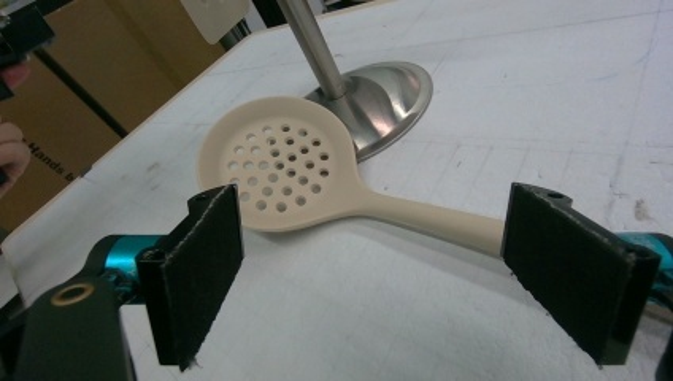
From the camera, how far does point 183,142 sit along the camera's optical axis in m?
0.414

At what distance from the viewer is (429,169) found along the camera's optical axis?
0.203 meters

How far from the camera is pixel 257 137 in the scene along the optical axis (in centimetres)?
23.9

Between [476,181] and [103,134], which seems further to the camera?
[103,134]

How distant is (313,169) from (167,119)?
1.261 feet

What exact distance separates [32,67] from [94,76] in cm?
22.0

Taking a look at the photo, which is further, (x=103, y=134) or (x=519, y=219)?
(x=103, y=134)

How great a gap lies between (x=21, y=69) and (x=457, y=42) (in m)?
0.381

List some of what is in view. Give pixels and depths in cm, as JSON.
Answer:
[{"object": "skimmer", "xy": [294, 167], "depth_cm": 22.9}]

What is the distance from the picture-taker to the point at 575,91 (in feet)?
0.643

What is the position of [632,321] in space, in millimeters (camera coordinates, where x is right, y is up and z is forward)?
(56, -25, 65)

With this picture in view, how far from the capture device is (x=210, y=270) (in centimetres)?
8.1

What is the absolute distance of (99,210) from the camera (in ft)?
1.262

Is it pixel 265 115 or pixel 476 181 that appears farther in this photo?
pixel 265 115

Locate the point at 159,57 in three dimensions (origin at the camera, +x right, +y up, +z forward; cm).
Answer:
(-92.2, 69.9, 179.4)

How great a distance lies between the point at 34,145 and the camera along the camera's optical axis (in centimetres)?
155.0

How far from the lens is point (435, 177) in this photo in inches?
7.73

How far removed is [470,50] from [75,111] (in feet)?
6.288
